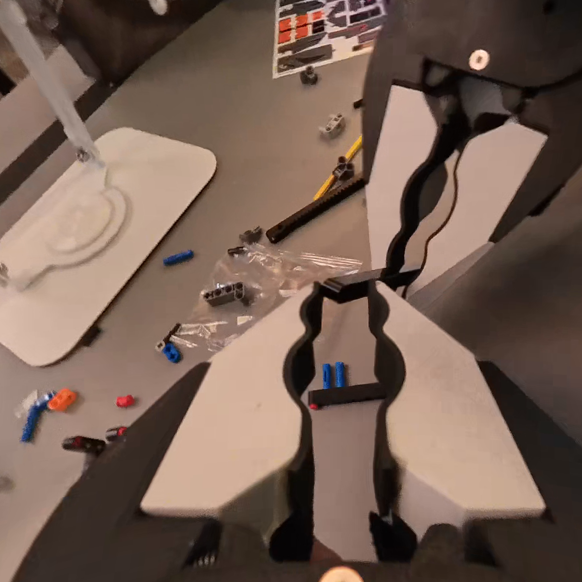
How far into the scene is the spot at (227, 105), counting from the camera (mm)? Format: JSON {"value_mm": 411}
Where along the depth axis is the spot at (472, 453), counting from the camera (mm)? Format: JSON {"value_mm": 65}
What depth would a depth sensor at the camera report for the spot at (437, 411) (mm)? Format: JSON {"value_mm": 75}
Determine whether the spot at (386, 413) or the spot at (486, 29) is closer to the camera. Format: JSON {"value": "spot at (386, 413)"}
